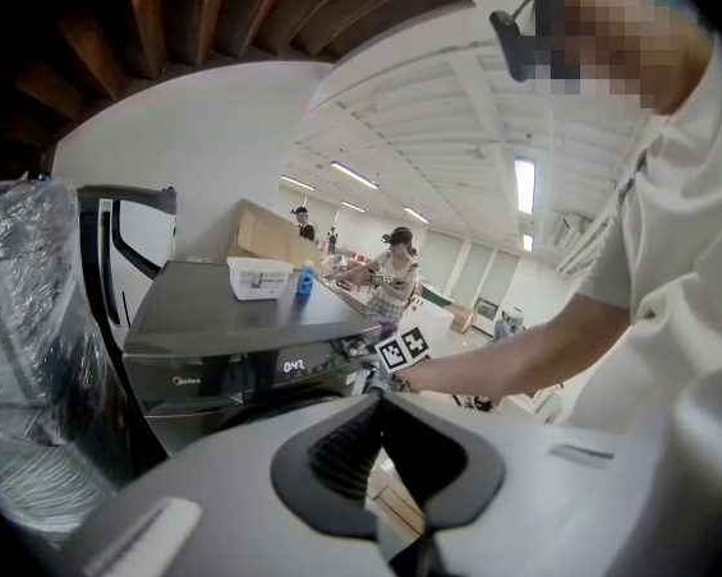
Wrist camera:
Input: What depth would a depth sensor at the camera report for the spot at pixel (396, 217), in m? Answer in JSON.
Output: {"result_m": 4.97}
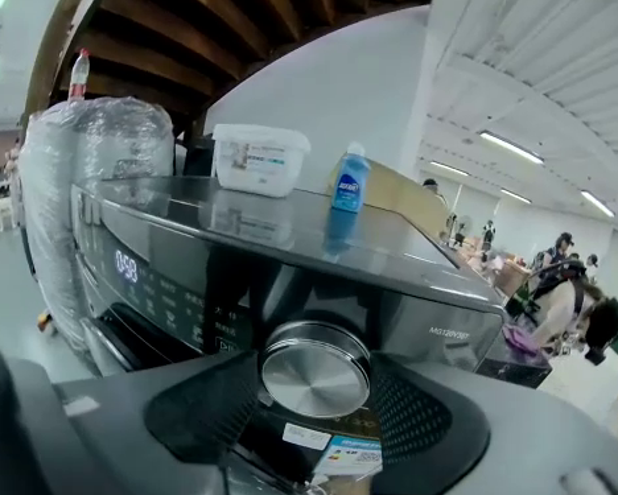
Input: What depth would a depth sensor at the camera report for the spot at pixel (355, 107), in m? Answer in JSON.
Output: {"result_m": 1.28}
